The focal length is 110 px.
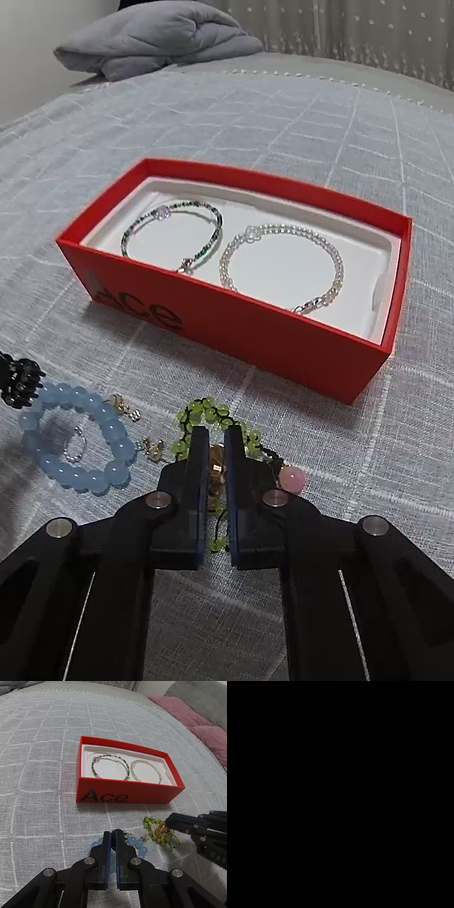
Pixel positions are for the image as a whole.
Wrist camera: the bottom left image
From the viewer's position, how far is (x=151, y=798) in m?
0.21

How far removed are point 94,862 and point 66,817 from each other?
0.11m

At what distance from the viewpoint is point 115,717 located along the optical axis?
39.5cm

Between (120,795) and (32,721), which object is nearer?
(120,795)

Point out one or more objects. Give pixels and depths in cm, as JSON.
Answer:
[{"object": "bed", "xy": [25, 767], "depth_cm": 18.6}]

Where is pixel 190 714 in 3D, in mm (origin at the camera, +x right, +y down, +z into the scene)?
(610, -647, 732)

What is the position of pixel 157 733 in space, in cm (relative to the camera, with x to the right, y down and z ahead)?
(16.6, -23.0, 42.4)

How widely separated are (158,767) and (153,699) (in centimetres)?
104.5

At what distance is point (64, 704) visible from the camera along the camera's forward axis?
369mm

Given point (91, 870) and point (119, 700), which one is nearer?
point (91, 870)

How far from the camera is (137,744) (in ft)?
1.09

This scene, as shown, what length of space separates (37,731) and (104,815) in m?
0.26

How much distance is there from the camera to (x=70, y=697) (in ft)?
1.43

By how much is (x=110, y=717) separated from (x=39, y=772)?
0.33 m

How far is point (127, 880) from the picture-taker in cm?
6.4

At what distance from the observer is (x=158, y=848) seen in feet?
0.59

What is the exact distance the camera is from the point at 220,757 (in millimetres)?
515

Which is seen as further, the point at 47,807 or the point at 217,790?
the point at 217,790
